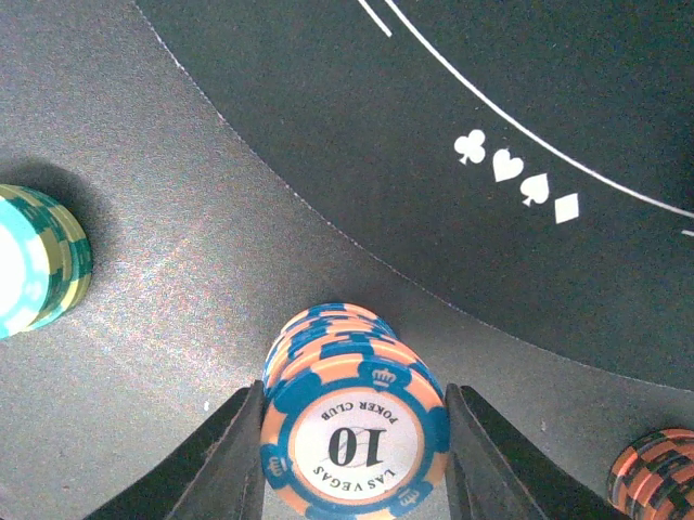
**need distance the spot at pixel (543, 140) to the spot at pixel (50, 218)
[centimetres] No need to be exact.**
Straight line: 13 centimetres.

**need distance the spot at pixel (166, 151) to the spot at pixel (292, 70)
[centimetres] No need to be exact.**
Straight line: 4 centimetres.

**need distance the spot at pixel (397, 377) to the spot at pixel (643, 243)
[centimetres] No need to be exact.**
Straight line: 9 centimetres.

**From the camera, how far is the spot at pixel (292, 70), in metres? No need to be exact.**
It's 0.11 metres away.

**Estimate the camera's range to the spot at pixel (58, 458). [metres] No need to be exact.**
Its depth is about 0.13 metres.

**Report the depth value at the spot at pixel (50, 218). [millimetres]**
108 millimetres from the camera.

